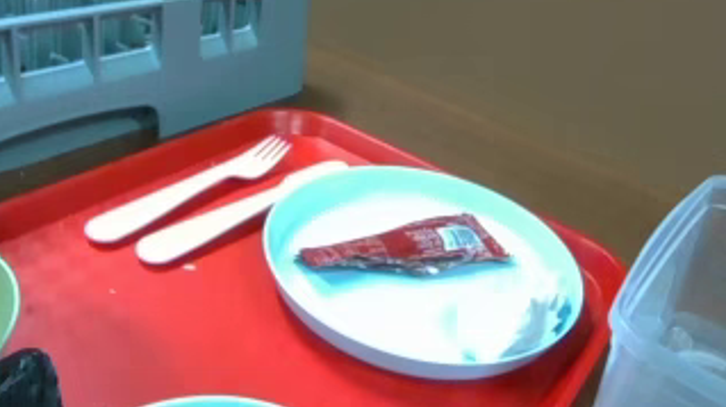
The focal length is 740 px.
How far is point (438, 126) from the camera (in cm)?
63.6
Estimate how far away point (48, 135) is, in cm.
45.2
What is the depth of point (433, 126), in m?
0.634
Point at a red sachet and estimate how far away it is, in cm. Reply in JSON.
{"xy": [438, 244], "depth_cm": 44.1}
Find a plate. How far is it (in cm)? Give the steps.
Location: (429, 326)
Edge pixels: (266, 221), (575, 324)
Size in pixels = √((575 − 266)² + (324 − 221)²) = 326 px
Actual size ≈ 17.9 cm
Depth = focal length × actual size ÷ size in pixels = 740 × 17.9 ÷ 326 = 40.6 cm
